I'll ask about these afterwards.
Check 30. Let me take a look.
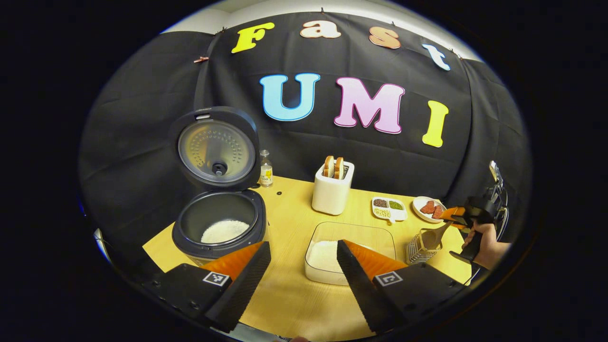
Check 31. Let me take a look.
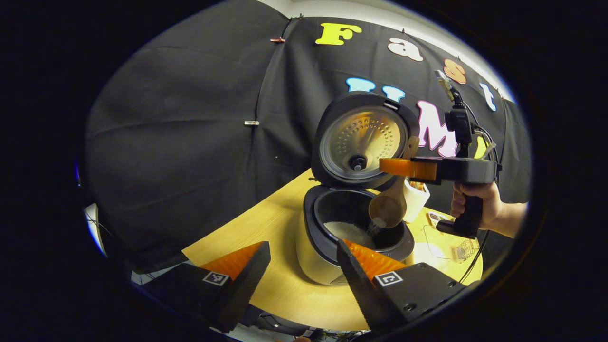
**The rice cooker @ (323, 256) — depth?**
186mm

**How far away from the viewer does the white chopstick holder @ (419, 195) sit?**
442mm

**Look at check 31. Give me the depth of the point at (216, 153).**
675mm

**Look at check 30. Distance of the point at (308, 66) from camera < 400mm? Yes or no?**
No

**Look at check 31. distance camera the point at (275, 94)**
782mm

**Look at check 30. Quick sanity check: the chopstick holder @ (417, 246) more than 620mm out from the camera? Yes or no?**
No

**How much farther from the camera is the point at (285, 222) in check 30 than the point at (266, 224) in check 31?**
117mm

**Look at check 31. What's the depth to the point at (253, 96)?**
744mm

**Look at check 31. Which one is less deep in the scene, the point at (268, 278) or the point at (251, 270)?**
The point at (251, 270)

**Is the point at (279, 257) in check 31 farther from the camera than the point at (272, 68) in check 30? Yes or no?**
No

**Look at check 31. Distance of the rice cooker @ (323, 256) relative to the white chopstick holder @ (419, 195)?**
478mm

